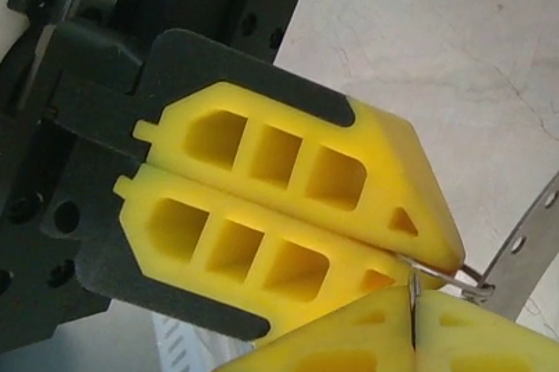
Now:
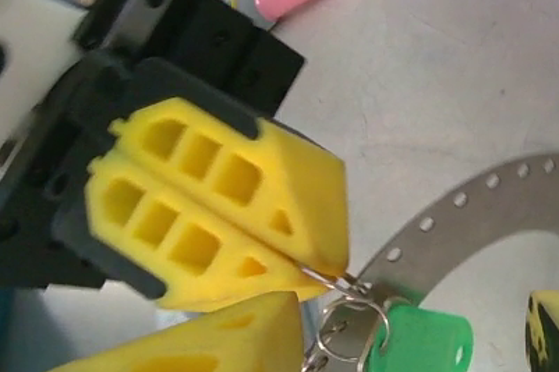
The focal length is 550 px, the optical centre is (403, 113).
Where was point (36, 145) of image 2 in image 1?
moved
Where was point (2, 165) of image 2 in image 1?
moved
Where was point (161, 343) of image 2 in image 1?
on the gripper
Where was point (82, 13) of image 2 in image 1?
moved
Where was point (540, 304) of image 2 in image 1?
on the gripper
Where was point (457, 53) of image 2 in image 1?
out of view
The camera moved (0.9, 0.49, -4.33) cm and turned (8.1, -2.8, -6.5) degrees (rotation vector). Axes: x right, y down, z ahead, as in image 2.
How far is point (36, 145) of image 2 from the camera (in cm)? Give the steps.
In image 1: it moved, so can't triangulate
Depth ~ 14.1 cm
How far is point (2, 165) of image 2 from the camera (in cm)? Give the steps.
In image 1: it moved, so can't triangulate
Depth ~ 14.5 cm
